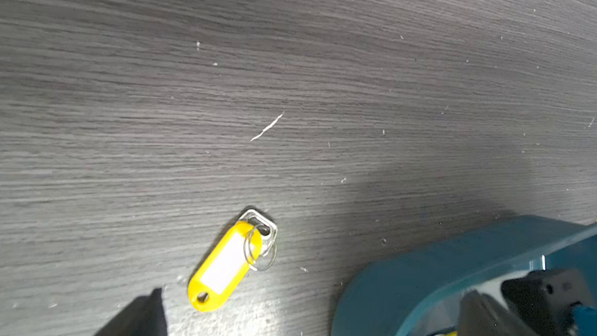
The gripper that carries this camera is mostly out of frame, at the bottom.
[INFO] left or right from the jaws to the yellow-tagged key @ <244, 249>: left
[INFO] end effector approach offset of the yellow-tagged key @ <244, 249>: 3 in
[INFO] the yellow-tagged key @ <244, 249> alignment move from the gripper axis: left: 1 in; down: 2 in
